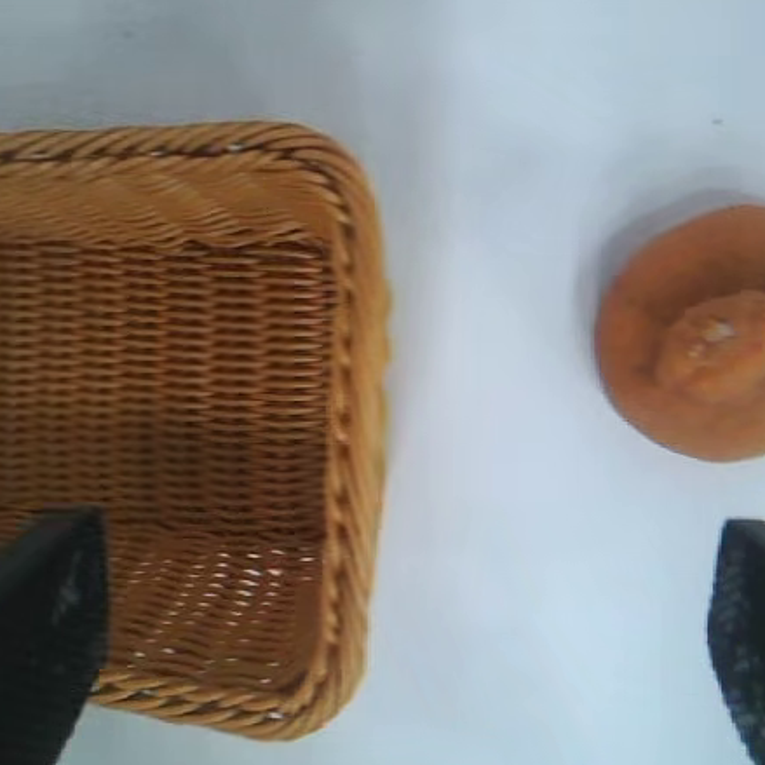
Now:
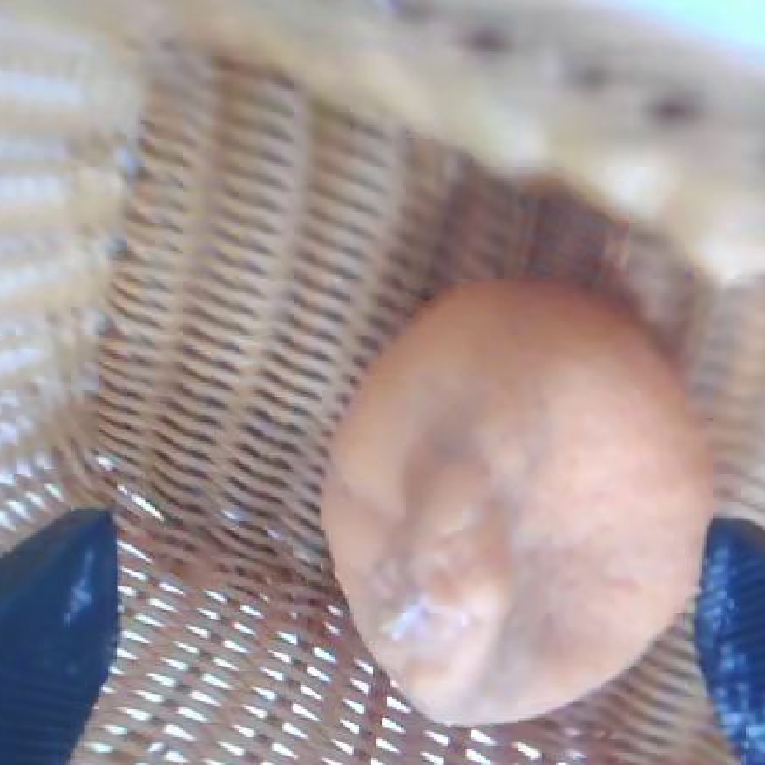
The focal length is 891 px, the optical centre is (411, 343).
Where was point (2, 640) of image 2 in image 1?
on the gripper
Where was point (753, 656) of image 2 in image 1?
on the gripper
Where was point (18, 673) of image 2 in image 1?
on the gripper
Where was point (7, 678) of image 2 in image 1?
on the gripper
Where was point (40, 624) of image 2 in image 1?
on the gripper
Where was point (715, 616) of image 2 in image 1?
on the gripper
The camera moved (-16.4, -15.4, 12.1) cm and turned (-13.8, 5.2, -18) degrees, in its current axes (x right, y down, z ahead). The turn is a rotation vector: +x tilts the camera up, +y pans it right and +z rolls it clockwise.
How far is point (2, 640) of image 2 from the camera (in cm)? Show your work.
Same point in image 1: it moves with the camera, so can't triangulate
Depth ≈ 8.9 cm
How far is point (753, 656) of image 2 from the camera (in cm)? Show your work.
Same point in image 1: it moves with the camera, so can't triangulate
Depth ≈ 10.6 cm
